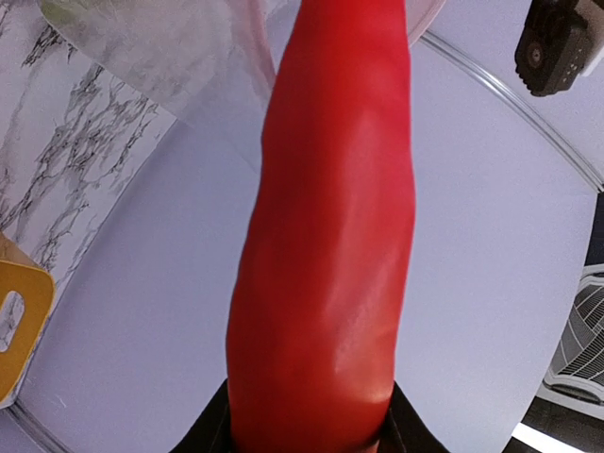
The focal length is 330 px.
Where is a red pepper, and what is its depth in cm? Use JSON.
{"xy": [317, 304], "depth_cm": 5.3}
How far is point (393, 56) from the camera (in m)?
0.058
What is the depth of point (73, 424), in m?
0.466
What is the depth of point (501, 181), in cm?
59.8
